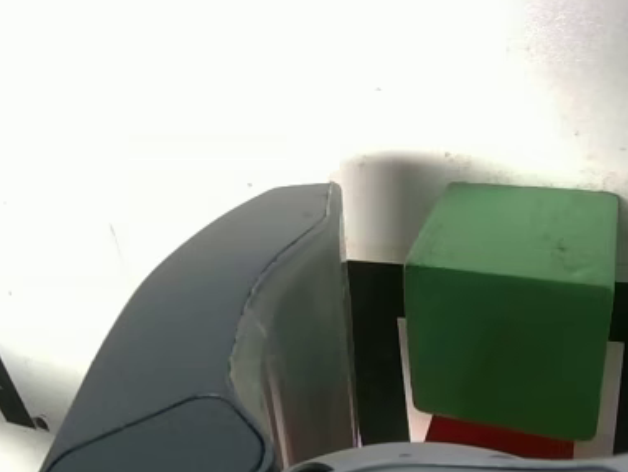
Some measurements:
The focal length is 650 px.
A grasp on the green cube requires a jaw opening of about 3.9 centimetres.
From where the picture was taken, the green cube is about 12.6 centimetres away.
